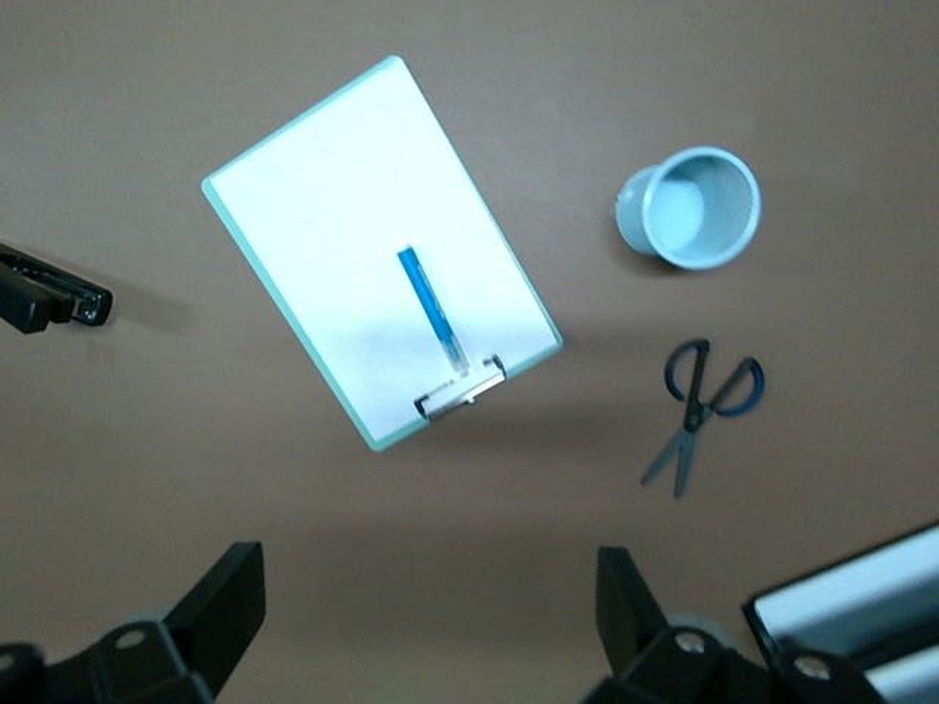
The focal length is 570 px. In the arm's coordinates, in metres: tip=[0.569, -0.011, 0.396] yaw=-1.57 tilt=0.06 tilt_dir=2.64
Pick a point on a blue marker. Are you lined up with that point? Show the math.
Blue marker: at (408, 260)
Going straight down, the gripper lands at: (469, 348)
Offset right in the image ≈ -0.054 m
Offset up in the image ≈ 0.085 m
Image right, in the arm's axes = (cos(yaw), sin(yaw)) = (cos(-1.57), sin(-1.57)) = (0.001, -1.000)
Image up, in the arm's axes = (-sin(yaw), cos(yaw)) = (1.000, 0.001)
Move = offset right × image right + offset up × image up = -0.054 × (0.001, -1.000) + 0.085 × (1.000, 0.001) = (0.085, 0.054) m
Goal = tip + move = (0.569, -0.011) + (0.085, 0.054) = (0.654, 0.043) m
Distance to move = √(0.085² + 0.054²) = 0.101 m
Lined up (within 0.02 m)? 0.101 ≥ 0.02, so no
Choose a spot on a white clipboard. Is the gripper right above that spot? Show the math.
White clipboard: at (363, 179)
Going straight down, the gripper lands at: (469, 348)
Offset right in the image ≈ -0.096 m
Offset up in the image ≈ 0.160 m
Image right, in the arm's axes = (cos(yaw), sin(yaw)) = (cos(-1.57), sin(-1.57)) = (0.001, -1.000)
Image up, in the arm's axes = (-sin(yaw), cos(yaw)) = (1.000, 0.001)
Move = offset right × image right + offset up × image up = -0.096 × (0.001, -1.000) + 0.160 × (1.000, 0.001) = (0.160, 0.096) m
Goal = tip + move = (0.569, -0.011) + (0.160, 0.096) = (0.729, 0.085) m
Distance to move = √(0.160² + 0.096²) = 0.187 m
Lined up (within 0.02 m)? 0.187 ≥ 0.02, so no
